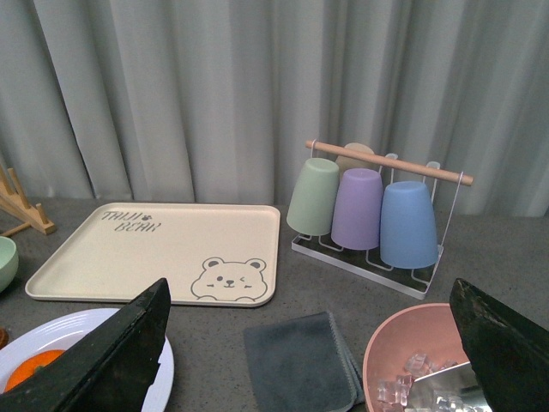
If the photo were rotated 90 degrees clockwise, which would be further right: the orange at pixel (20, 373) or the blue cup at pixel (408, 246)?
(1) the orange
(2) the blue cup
2

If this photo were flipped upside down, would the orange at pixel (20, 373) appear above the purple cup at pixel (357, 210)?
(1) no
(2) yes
2

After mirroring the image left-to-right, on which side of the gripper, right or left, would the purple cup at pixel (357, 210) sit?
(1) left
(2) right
1

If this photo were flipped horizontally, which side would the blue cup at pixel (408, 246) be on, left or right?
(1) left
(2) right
1

